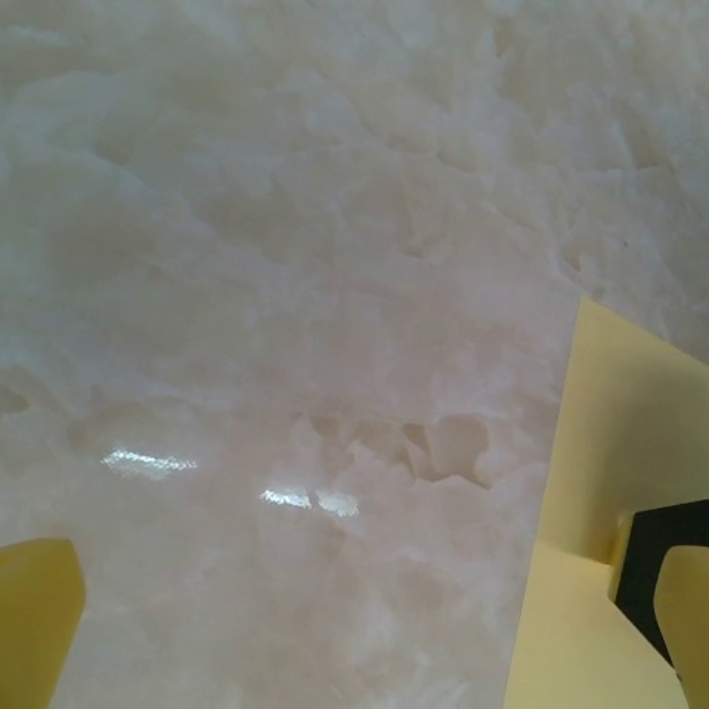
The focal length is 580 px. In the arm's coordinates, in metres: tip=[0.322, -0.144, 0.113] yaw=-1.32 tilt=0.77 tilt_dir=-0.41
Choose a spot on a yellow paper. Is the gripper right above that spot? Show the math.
Yellow paper: pixel (656, 432)
Going straight down, the gripper lands at: (203, 504)
Gap right in the picture ≈ 0.216 m
Gap up in the picture ≈ 0.024 m
Picture right, in the arm's axes = (cos(yaw), sin(yaw)) = (cos(-1.32), sin(-1.32)) = (0.248, -0.969)
Picture up, in the arm's axes = (-sin(yaw), cos(yaw)) = (0.969, 0.248)
Move = gap right * picture right + gap up * picture up = 0.216 * (0.248, -0.969) + 0.024 * (0.969, 0.248) = (0.077, -0.203) m
Goal = tip + move = (0.322, -0.144) + (0.077, -0.203) = (0.399, -0.347) m
Distance to move = sqrt(0.077^2 + (-0.203)^2) = 0.217 m
Lined up (within 0.02 m)? 0.217 >= 0.02, so no
